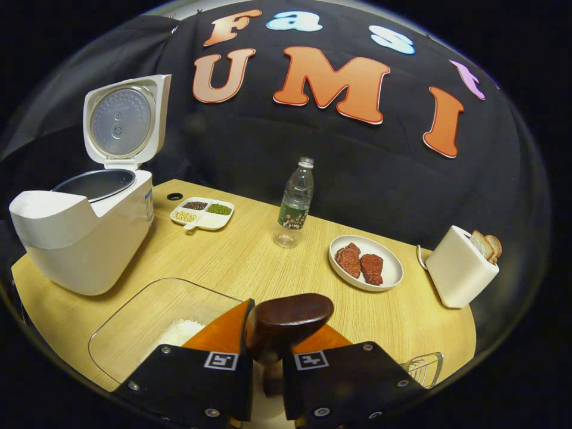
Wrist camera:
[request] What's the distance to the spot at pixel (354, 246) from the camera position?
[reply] About 47.1 centimeters.
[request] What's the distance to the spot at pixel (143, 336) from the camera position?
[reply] About 14.6 centimeters.
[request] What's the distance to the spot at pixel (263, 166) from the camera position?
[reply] About 68.3 centimeters.
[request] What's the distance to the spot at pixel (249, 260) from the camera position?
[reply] About 38.6 centimeters.
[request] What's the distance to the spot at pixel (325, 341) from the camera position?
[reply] About 8.4 centimeters.
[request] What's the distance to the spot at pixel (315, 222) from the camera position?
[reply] About 60.9 centimeters.
